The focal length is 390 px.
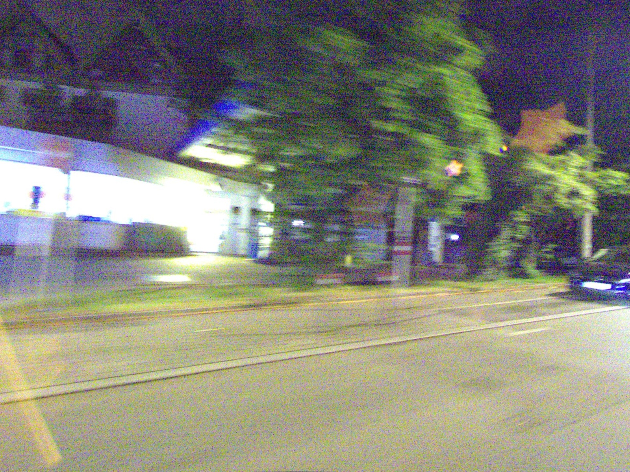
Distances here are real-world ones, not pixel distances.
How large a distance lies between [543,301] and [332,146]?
261 inches

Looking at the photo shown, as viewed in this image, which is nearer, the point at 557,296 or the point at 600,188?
the point at 557,296

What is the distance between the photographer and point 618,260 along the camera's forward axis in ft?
35.6

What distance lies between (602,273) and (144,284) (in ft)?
37.4

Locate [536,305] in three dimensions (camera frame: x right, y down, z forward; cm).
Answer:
(500, 150, 900)

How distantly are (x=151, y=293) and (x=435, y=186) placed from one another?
6539mm

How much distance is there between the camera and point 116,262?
41.6 ft

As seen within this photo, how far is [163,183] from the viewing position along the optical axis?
1838 centimetres

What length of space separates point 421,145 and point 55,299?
22.7 ft

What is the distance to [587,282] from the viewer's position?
10.5 m

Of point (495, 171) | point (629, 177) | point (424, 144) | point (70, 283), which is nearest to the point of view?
point (424, 144)

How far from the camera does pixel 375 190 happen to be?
11460mm

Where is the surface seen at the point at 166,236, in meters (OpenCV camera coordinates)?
(-6.88, 0.01, 17.69)

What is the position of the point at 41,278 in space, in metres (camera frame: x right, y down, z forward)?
(-6.76, 1.01, 9.29)

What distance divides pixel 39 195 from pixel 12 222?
1.31m

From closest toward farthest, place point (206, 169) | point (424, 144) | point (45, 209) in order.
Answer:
point (424, 144) < point (45, 209) < point (206, 169)

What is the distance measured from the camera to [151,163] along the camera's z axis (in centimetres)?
1662

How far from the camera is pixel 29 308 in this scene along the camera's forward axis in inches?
243

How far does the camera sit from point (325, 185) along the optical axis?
7.21 metres

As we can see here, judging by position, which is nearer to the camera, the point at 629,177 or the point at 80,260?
the point at 80,260

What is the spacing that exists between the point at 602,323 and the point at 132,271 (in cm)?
1112

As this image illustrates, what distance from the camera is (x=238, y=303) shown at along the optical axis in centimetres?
752

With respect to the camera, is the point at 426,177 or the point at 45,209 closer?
the point at 426,177
